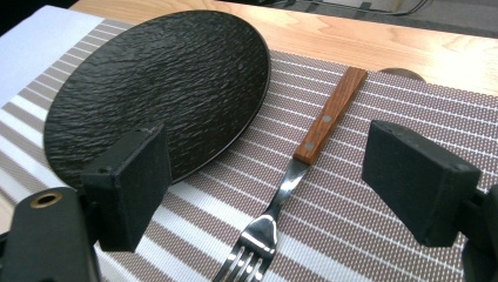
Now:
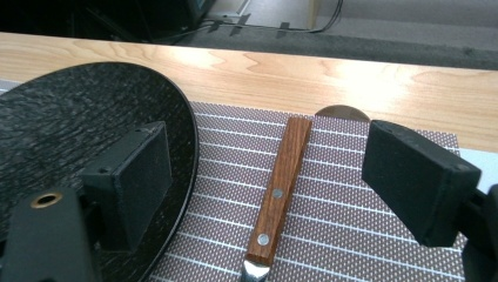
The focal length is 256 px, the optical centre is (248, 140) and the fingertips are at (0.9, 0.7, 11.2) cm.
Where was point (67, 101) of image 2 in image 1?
[172, 38]
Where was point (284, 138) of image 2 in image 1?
[340, 82]
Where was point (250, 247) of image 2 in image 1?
[298, 149]
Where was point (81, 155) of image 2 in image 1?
[179, 78]
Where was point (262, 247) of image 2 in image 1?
[307, 150]
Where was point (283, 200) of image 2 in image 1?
[330, 124]
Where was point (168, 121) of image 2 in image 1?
[247, 58]
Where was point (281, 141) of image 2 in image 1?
[337, 85]
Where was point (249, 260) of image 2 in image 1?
[295, 159]
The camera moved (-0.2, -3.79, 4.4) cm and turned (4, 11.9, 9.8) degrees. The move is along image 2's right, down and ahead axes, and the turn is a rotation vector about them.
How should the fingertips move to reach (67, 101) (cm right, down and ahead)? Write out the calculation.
Match in image 1: (172, 38)
Lens distortion: small
With the camera's turn undone = (172, 38) rotated by (-4, -11.9, -9.8) degrees = (96, 70)
Shift in y = 70 - 101 = -31 px
Pixels from centre = 70 - 140 = -70 px
Depth = (focal length × move down - pixels from centre × move ahead) / shift = (256 × (-3.79) - (-70) × 4.4) / (-31) = (-970.24 - (-308)) / (-31) = -662.24 / (-31) = 21.4 cm
Right of the camera ≈ -15.3 cm
Down from the camera ≈ -3.3 cm
Offset = (right, down, depth) - fingertips = (-15.3, -3.3, 21.4) - (0.9, 0.7, 11.2) = (-16.2, -4.0, 10.2) cm
Would closing now pinch that exact spot? no
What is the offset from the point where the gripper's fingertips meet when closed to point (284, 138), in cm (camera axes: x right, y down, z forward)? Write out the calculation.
Match in image 1: (340, 82)
Lens distortion: small
With the camera's turn undone = (340, 82) rotated by (-4, -11.9, -9.8) degrees = (274, 93)
Shift in y = 93 - 138 = -45 px
Pixels from centre = 93 - 140 = -47 px
Depth = (focal length × move down - pixels from centre × move ahead) / shift = (256 × (-3.79) - (-47) × 4.4) / (-45) = (-970.24 - (-206.8)) / (-45) = -763.44 / (-45) = 17.0 cm
Right of the camera = (x - centre x) × depth / focal length = (284 - 248) × 17.0 / 256 = 2.4 cm
Down from the camera = (y - centre y) × depth / focal length = (138 - 140) × 17.0 / 256 = -0.1 cm
Offset = (right, down, depth) - fingertips = (2.4, -0.1, 17.0) - (0.9, 0.7, 11.2) = (1.5, -0.8, 5.8) cm
Would closing now pinch that exact spot? no
